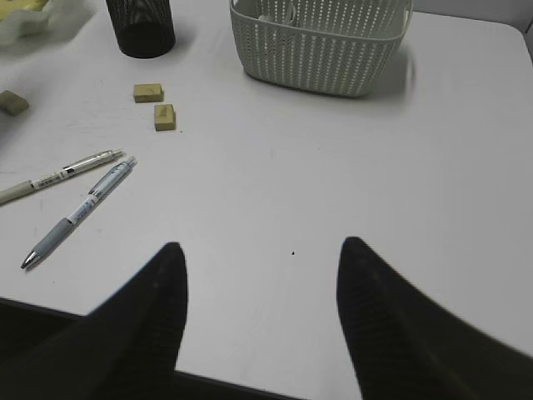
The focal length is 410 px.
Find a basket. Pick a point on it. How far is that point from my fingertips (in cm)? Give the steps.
Where the fingertips would meet: pixel (264, 270), depth ≈ 12.1 cm
Basket: pixel (325, 46), depth ≈ 44.8 cm
Ahead = object depth − fingertip depth = 44.8 − 12.1 = 32.7 cm
Right of the fingertips ≈ 6.3 cm
Down from the fingertips ≈ -17.6 cm
Total distance = √(ahead² + right² + down²) = √(32.7² + 6.3² + (-17.6)²) = 37.7 cm
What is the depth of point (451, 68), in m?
0.55
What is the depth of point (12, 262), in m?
0.36
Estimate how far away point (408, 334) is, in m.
0.07
